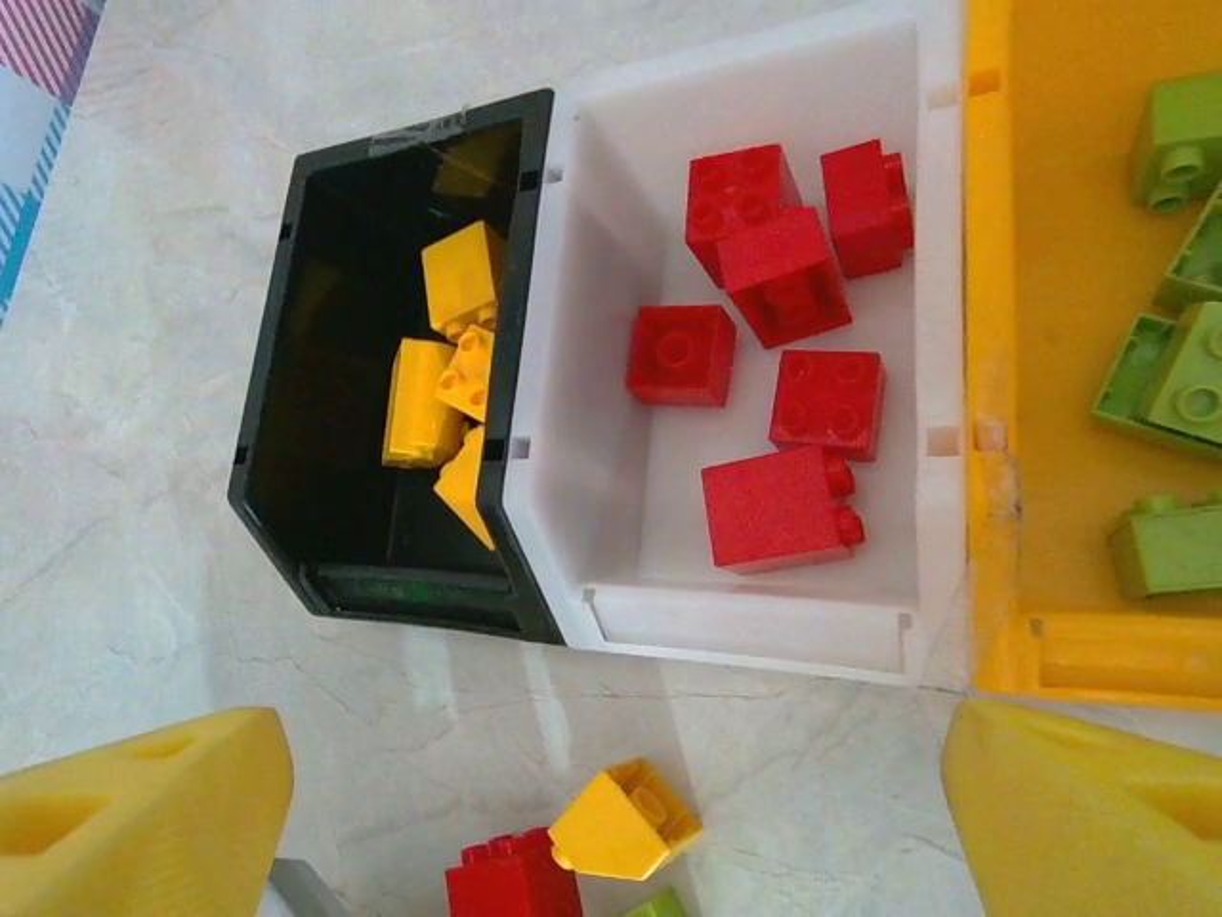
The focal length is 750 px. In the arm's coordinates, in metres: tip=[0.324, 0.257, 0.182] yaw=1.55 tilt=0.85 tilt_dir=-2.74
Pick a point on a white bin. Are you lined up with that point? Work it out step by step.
White bin: at (755, 640)
Going straight down, the gripper lands at: (837, 709)
Offset right in the image ≈ -0.015 m
Offset up in the image ≈ 0.020 m
Image right, in the arm's axes = (cos(yaw), sin(yaw)) = (cos(1.55), sin(1.55)) = (0.021, 1.000)
Image up, in the arm's axes = (-sin(yaw), cos(yaw)) = (-1.000, 0.021)
Move = offset right × image right + offset up × image up = -0.015 × (0.021, 1.000) + 0.020 × (-1.000, 0.021) = (-0.020, -0.015) m
New position = tip + move = (0.324, 0.257) + (-0.020, -0.015) = (0.304, 0.242) m
Distance to move = √((-0.020)² + (-0.015)²) = 0.025 m
Lined up (within 0.02 m)? 0.025 ≥ 0.02, so no
